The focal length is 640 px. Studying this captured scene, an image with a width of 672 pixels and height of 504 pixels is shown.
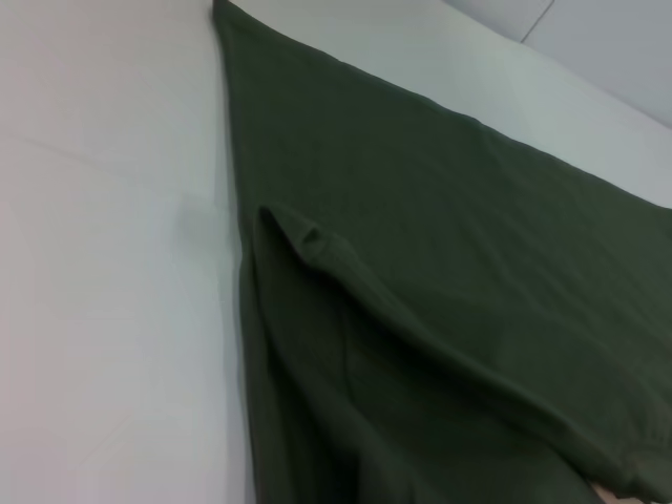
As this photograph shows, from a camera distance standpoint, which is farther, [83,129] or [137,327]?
[83,129]

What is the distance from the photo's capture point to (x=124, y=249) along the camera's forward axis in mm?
249

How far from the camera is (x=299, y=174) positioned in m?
0.348

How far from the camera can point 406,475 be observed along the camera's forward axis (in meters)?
0.237

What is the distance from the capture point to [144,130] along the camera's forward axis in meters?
0.308

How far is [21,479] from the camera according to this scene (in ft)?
0.568

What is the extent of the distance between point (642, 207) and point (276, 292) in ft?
1.600

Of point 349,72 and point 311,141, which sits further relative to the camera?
point 349,72

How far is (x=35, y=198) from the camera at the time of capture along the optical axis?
244 millimetres

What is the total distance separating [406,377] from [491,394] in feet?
0.149

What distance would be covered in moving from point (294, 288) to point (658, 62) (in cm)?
83.8

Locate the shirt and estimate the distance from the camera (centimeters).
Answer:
(420, 261), 35.1 centimeters

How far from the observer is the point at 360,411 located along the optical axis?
25.0 cm

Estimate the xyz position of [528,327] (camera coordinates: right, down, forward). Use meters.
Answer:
(0.111, 0.040, 0.359)

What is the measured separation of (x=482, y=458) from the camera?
0.271 m

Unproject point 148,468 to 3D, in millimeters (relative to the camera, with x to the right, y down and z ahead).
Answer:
(-54, 64, 193)

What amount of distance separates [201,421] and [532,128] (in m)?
0.515

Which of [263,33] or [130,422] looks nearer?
[130,422]
